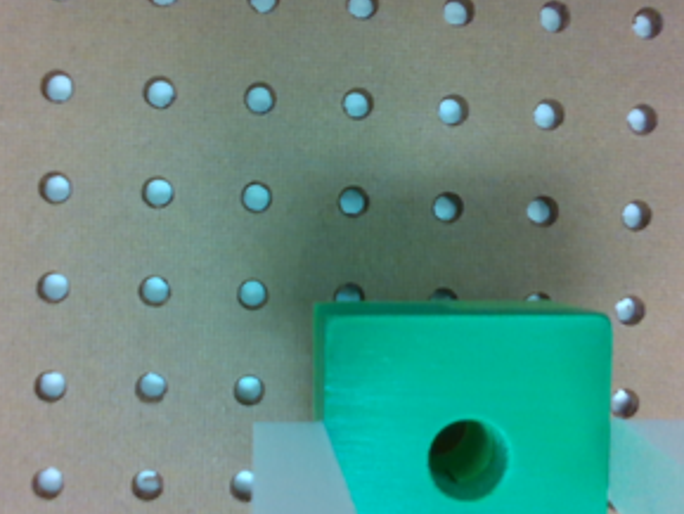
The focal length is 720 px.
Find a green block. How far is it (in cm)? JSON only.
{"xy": [465, 410], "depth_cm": 14.7}
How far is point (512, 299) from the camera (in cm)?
19.4
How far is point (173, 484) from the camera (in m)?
0.19
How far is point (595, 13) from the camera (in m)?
0.19
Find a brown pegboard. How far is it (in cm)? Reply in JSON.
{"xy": [3, 29], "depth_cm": 18.3}
